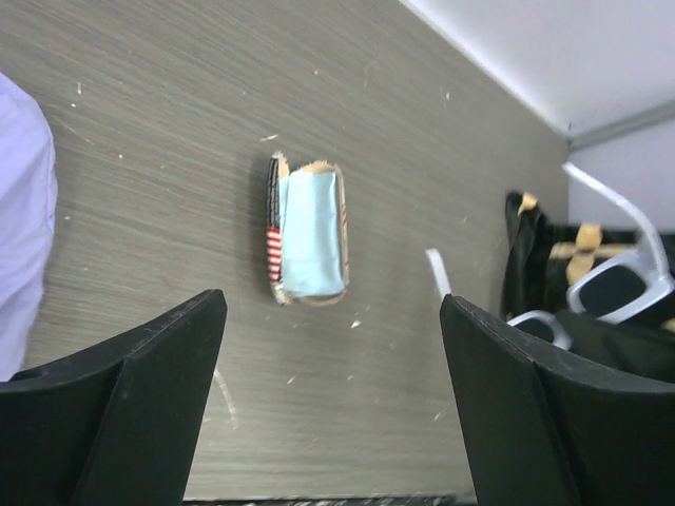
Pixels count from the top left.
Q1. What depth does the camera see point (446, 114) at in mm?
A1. about 667 mm

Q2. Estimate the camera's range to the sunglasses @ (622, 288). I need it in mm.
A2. about 314 mm

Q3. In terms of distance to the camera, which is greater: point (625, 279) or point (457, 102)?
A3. point (457, 102)

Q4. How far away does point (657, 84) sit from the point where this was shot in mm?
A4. about 773 mm

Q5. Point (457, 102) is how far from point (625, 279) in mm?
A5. about 463 mm

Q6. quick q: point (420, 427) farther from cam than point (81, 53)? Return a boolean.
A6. true

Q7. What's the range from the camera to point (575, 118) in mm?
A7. about 893 mm

